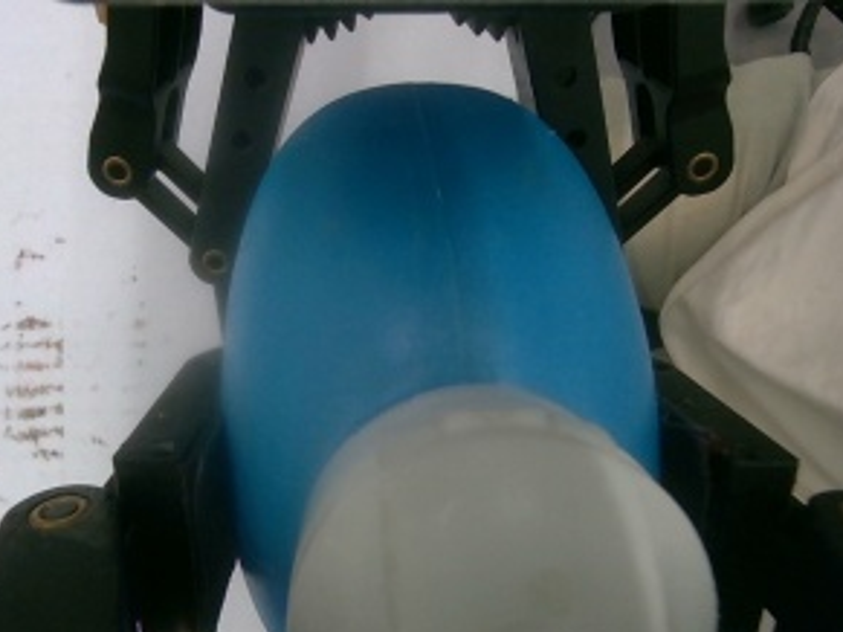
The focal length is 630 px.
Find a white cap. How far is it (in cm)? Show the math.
Position in the image: (505, 575)
Endpoints: (302, 540), (696, 540)
Apparent size = 696 - 302 = 394 px
Physical size ≈ 3.3 cm
Depth = focal length · physical size / apparent size = 630 · 3.3 / 394 = 5.3 cm
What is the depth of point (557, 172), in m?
0.07
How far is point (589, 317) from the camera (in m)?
0.07
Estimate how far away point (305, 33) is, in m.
0.10
